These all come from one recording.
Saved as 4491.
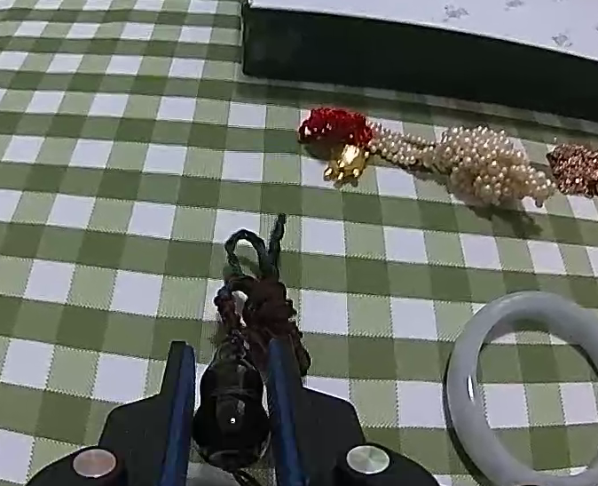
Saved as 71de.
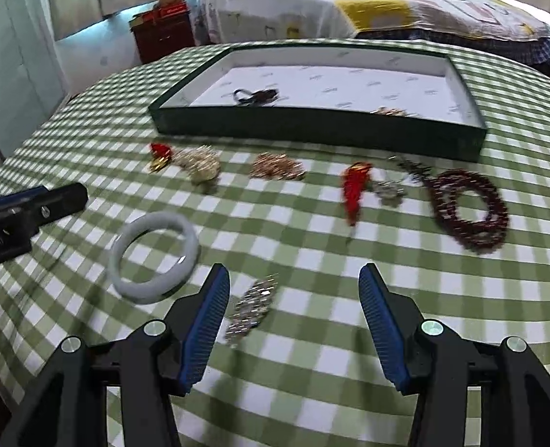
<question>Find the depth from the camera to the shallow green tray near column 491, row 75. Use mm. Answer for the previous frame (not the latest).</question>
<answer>230 mm</answer>
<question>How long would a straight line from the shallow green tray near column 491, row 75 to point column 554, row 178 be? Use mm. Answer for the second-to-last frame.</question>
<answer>54 mm</answer>
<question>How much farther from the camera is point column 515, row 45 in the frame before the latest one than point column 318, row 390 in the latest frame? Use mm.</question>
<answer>90 mm</answer>
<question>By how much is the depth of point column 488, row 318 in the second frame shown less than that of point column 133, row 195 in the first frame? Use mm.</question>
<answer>56 mm</answer>
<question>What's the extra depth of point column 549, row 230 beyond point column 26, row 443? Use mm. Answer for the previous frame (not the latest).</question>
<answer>73 mm</answer>
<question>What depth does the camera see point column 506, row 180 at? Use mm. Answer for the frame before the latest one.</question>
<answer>193 mm</answer>
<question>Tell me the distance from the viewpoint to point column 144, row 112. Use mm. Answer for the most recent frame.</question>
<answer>367 mm</answer>
